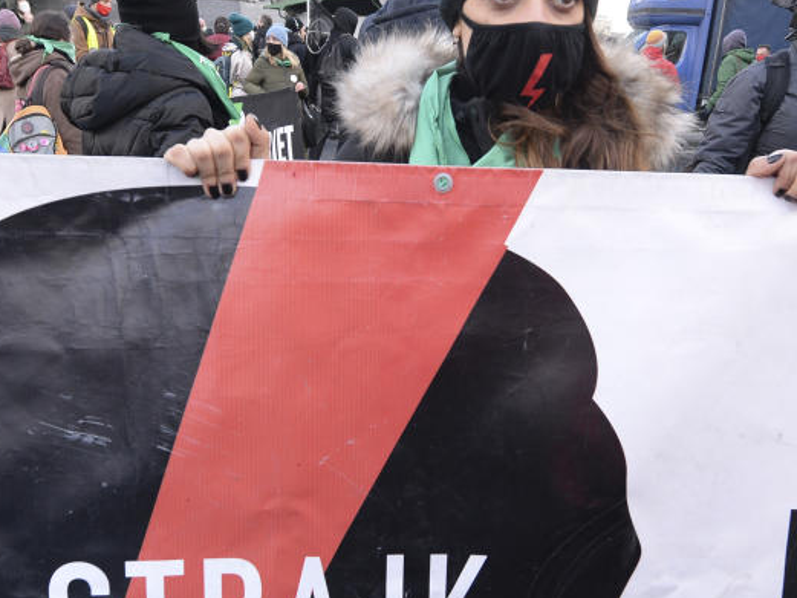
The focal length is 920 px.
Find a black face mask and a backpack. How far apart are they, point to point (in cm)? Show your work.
Black face mask: at (523, 61), depth ≈ 127.5 cm
Backpack: at (771, 97), depth ≈ 208.1 cm
Offset across the image ≈ 77.8 cm
Depth offset = 208.1 - 127.5 = 80.6 cm
Straight-line distance = √(offset across the image² + depth offset²) = √(77.8² + 80.6²) = 112.0 cm
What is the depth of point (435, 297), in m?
1.047
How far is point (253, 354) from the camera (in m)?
1.039
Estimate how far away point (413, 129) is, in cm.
136.6
